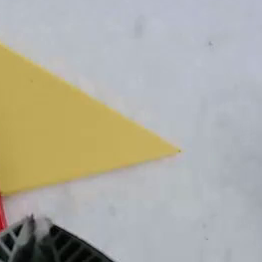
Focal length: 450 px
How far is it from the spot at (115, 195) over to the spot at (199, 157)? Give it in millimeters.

32

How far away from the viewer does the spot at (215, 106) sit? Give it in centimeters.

16.8

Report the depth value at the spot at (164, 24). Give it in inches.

6.6

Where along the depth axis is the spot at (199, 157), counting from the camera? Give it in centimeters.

16.5

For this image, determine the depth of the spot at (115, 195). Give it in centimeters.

16.0

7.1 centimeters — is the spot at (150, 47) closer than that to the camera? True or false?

false

